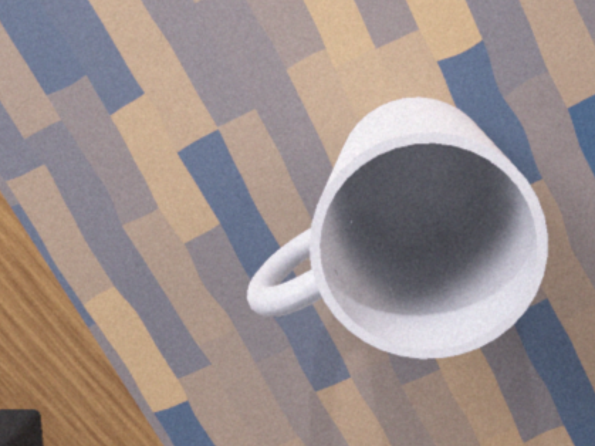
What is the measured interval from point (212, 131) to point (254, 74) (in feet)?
0.105

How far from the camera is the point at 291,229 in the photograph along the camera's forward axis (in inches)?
12.31

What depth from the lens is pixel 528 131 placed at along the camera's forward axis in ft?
0.937

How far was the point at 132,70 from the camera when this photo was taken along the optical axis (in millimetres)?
303

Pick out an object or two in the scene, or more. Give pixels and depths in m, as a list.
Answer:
- mug (416, 236): 0.301 m

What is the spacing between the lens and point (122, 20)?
0.298m

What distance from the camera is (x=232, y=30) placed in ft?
0.958

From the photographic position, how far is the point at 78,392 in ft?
1.155

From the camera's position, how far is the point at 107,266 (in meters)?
0.330

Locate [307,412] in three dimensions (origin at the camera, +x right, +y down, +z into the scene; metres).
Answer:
(0.005, 0.094, 0.337)

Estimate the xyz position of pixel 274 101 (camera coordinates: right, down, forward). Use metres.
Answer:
(-0.010, -0.053, 0.298)

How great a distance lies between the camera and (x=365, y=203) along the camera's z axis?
0.985 feet
